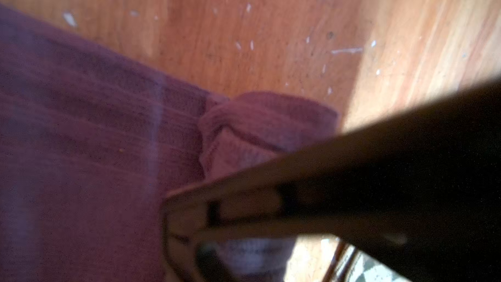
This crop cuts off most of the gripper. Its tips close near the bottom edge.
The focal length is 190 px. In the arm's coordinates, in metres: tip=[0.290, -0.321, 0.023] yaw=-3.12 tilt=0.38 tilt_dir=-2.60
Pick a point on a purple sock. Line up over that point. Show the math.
Purple sock: at (87, 148)
Spot straight below the gripper: (237, 260)
Offset right in the picture ≈ -0.055 m
Offset up in the picture ≈ 0.060 m
Picture right, in the arm's axes = (cos(yaw), sin(yaw)) = (cos(-3.12), sin(-3.12)) = (-1.000, -0.022)
Picture up, in the arm's axes = (-sin(yaw), cos(yaw)) = (0.022, -1.000)
Move = offset right × picture right + offset up × picture up = -0.055 × (-1.000, -0.022) + 0.060 × (0.022, -1.000) = (0.056, -0.059) m
New position = tip + move = (0.290, -0.321) + (0.056, -0.059) = (0.346, -0.380) m
Distance to move = √(0.056² + (-0.059)²) = 0.081 m
Lined up before moving (within 0.02 m)? 0.081 ≥ 0.02, so no
